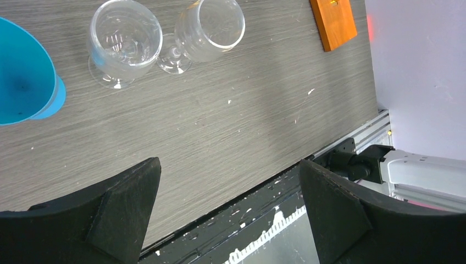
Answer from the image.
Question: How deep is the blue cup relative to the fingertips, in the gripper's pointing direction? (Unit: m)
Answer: 0.12

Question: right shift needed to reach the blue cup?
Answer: No

